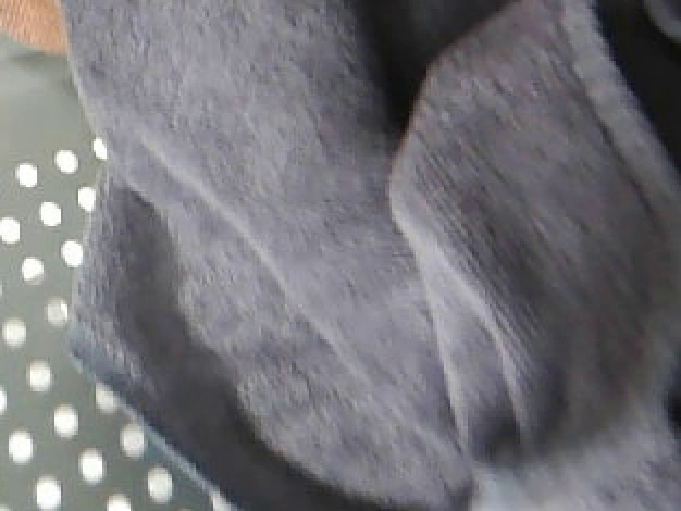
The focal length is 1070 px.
Input: Let me know the depth of the point at (122, 118). [mm] A rough figure will do. Reply in plain English.
Output: Relative to the camera, the point at (122, 118) sits at a depth of 213 mm.
Input: Let me know the depth of the point at (571, 462). [mm] A rough figure will do. Reply in plain English.
Output: Relative to the camera, the point at (571, 462) sits at a depth of 162 mm.
Input: Let me know the depth of the point at (238, 88). [mm] A rough figure will do. Reply in plain English.
Output: Relative to the camera, the point at (238, 88) sits at a depth of 188 mm.
Input: Let me know the depth of the point at (327, 129). [mm] A rough figure will do. Reply in plain English.
Output: Relative to the camera, the point at (327, 129) sits at a depth of 177 mm.
Input: Let me know the depth of the point at (1, 298). [mm] A rough figure will do. Reply in plain English.
Output: Relative to the camera, the point at (1, 298) sits at a depth of 241 mm.
Input: Let me know the depth of the point at (183, 233). [mm] A rough figure will do. Reply in plain English.
Output: Relative to the camera, the point at (183, 233) sits at a depth of 233 mm.
